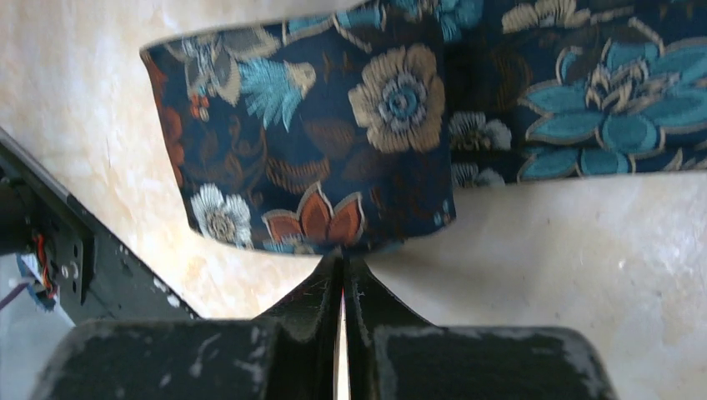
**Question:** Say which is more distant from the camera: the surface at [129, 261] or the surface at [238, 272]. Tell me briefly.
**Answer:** I'd go with the surface at [129, 261].

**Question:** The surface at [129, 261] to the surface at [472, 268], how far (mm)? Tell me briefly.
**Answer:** Around 240 millimeters.

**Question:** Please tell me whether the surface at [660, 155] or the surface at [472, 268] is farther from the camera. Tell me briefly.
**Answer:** The surface at [472, 268] is farther.

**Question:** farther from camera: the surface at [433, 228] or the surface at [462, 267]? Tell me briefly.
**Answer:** I'd go with the surface at [462, 267].

